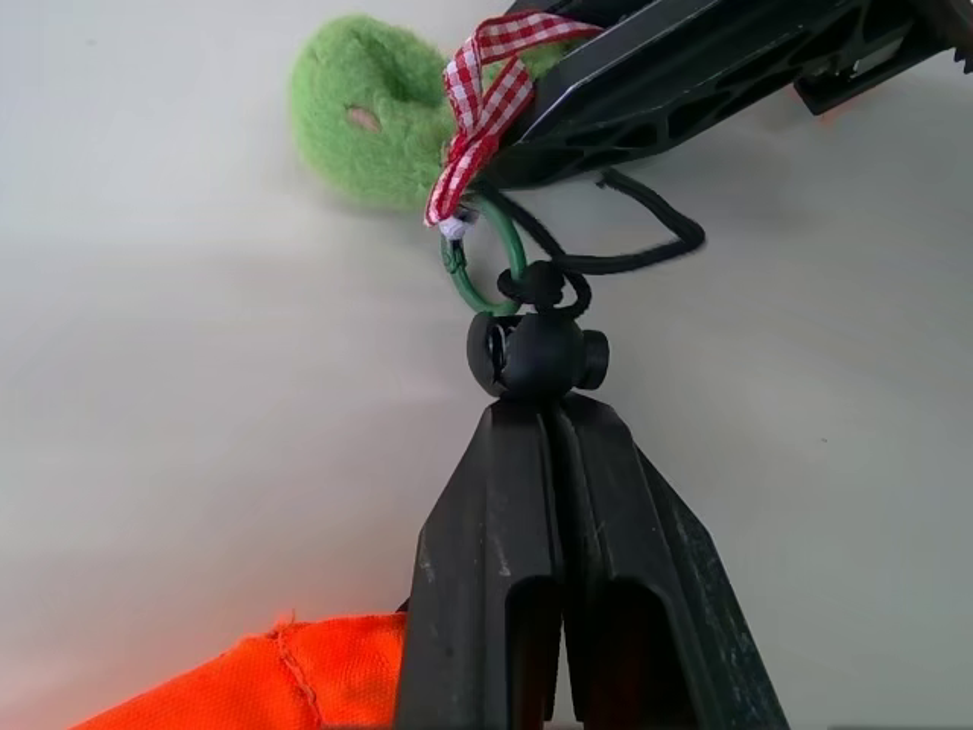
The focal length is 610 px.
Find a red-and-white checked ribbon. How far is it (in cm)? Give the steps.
Position in the image: (484, 114)
Edges: (445, 71), (510, 124)
Span in the image = sqrt((510 - 445)**2 + (124 - 71)**2) = 84 px
Physical span ~ 1.4 cm
Depth = focal length * physical span / span in the image = 610 * 1.4 / 84 = 10.2 cm
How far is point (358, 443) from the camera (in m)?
0.10
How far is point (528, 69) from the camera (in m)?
0.10
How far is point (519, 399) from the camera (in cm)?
9.3
